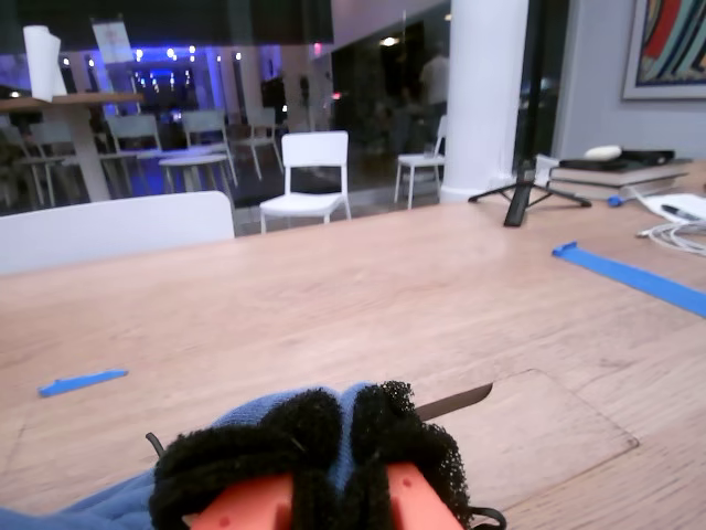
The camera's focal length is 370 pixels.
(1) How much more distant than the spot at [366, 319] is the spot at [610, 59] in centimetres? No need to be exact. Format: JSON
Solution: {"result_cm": 305}
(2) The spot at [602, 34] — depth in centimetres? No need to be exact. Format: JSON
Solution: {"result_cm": 347}
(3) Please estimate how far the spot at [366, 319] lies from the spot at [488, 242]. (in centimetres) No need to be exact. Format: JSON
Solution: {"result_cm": 31}
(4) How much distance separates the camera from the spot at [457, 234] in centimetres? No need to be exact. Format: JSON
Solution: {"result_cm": 65}
